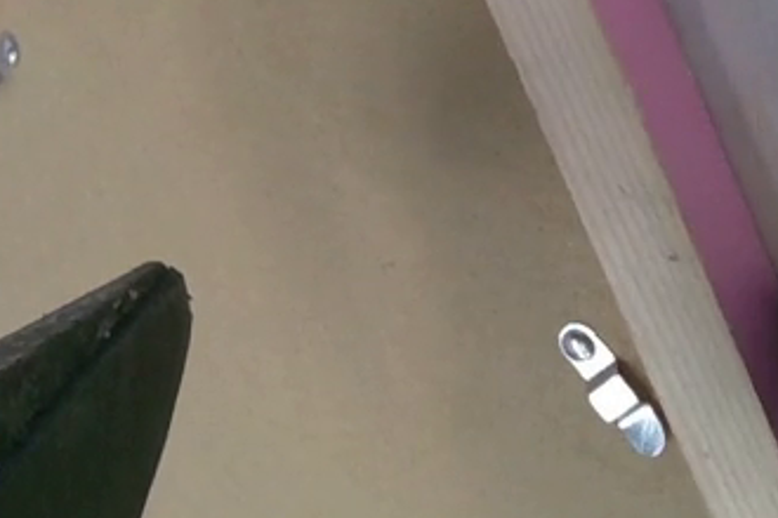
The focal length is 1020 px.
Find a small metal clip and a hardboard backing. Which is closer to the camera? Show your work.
Small metal clip: at (618, 403), depth ~ 16.8 cm
Hardboard backing: at (258, 125), depth ~ 19.7 cm
Comparison: 16.8 < 19.7
Answer: small metal clip
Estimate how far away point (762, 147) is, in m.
0.148
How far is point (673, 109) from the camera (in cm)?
14.6
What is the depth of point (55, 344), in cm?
10.6
